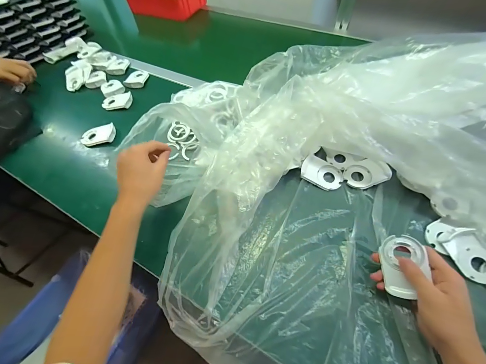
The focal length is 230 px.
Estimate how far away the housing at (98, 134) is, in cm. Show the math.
Edge pixels: (80, 141), (116, 131)
Real size ≈ 9.3 cm
Apparent size = √((116 - 80)² + (141 - 131)²) = 37 px
Distance from the camera = focal length · real size / apparent size = 230 · 9.3 / 37 = 57.8 cm
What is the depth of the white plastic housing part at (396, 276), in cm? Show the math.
Edge pixels: (406, 235), (406, 299)
Real size ≈ 9.1 cm
Apparent size = 299 - 235 = 64 px
Distance from the camera = focal length · real size / apparent size = 230 · 9.1 / 64 = 32.7 cm
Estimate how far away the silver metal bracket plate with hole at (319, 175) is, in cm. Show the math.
Edge pixels: (302, 163), (340, 185)
Real size ≈ 8.9 cm
Apparent size = √((340 - 302)² + (185 - 163)²) = 44 px
Distance from the camera = focal length · real size / apparent size = 230 · 8.9 / 44 = 46.5 cm
